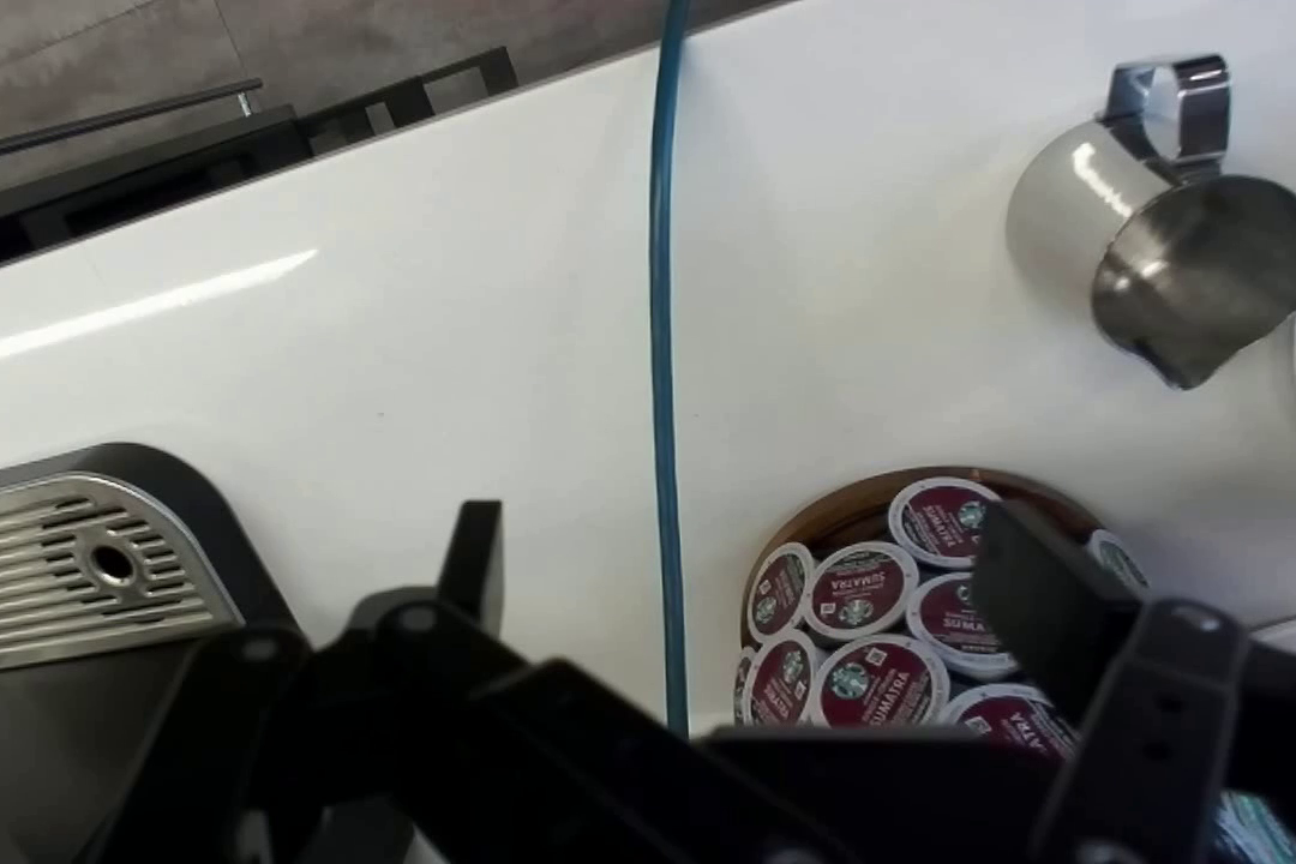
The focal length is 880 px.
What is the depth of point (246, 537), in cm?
52.7
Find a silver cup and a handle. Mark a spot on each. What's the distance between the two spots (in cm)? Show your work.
Silver cup: pixel (1187, 244), depth ≈ 28.3 cm
Handle: pixel (1198, 73), depth ≈ 27.8 cm
Gap in the image plane ≈ 5.3 cm
Depth gap = 28.3 − 27.8 = 0.5 cm
Straight-line distance = √(gap in the image plane² + depth gap²) = √(5.3² + 0.5²) = 5.3 cm
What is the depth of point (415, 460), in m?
0.48
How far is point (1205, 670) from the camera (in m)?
0.10
